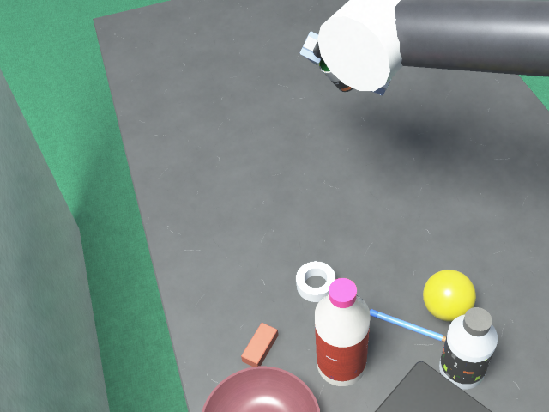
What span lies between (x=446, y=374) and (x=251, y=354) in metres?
0.243

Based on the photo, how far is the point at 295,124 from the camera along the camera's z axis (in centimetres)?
114.4

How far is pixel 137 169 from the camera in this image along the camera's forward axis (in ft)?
3.624

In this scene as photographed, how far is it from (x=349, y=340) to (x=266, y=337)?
0.157 metres

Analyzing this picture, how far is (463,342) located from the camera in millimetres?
768

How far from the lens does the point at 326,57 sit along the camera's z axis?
0.760 meters

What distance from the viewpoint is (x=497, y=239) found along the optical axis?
0.970 meters

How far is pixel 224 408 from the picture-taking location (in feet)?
2.718

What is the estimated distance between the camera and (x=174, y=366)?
1.563 metres

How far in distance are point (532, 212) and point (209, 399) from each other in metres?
0.538

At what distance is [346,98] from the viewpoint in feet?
3.855

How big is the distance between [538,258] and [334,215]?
0.293 metres

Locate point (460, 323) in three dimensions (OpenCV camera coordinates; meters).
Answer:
(0.213, 0.134, 0.777)

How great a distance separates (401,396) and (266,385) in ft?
0.544

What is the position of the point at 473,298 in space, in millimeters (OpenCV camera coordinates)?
(251, 117, 859)

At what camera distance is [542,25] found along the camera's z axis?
0.627 metres

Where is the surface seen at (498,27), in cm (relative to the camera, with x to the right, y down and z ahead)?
(21.4, -17.1, 64.7)
